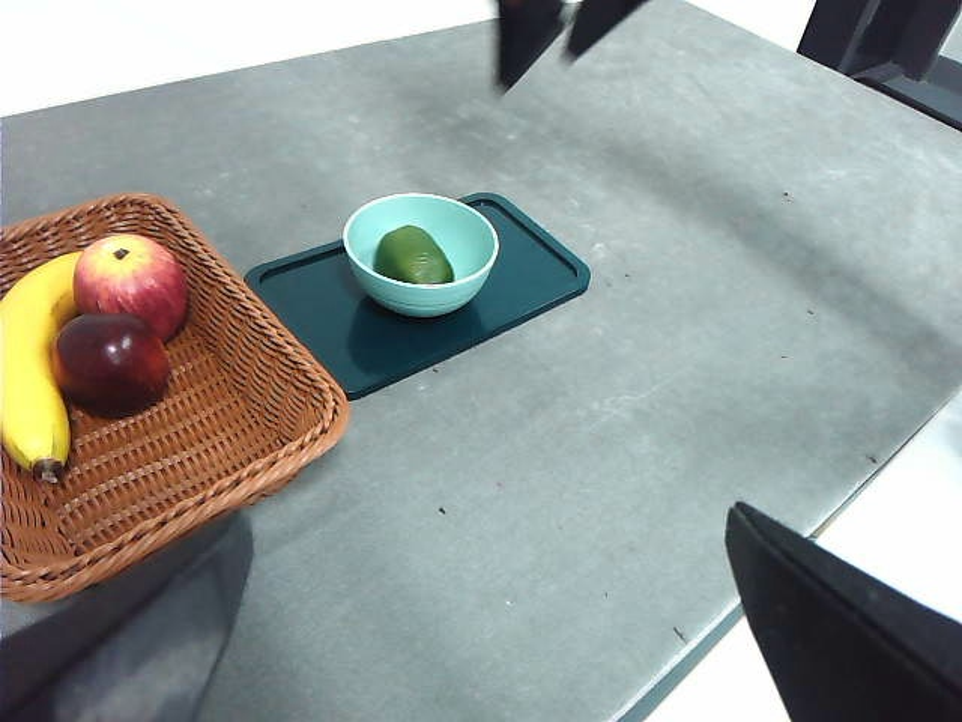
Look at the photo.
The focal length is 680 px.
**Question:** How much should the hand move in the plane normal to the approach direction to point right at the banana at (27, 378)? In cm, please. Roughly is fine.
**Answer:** 28 cm left / 8 cm down.

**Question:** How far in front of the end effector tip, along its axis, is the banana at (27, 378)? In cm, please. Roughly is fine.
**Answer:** 27 cm.

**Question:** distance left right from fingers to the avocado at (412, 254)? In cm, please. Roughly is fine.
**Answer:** 6 cm left.

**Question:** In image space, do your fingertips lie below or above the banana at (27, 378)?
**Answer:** Below.

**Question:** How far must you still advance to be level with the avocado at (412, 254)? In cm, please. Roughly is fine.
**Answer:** 42 cm.

